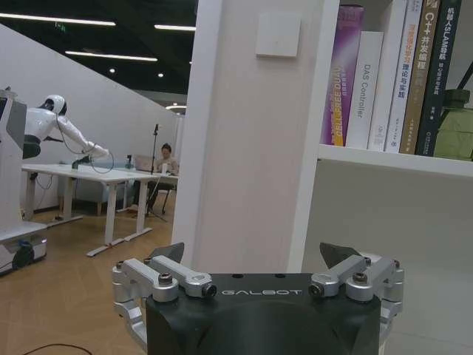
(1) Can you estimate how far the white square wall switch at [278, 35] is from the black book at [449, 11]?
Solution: 12.0 inches
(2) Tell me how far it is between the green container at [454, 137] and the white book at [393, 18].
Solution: 8.1 inches
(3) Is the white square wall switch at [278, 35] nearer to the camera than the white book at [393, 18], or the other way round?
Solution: The white book
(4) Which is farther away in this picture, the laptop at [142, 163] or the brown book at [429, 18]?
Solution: The laptop
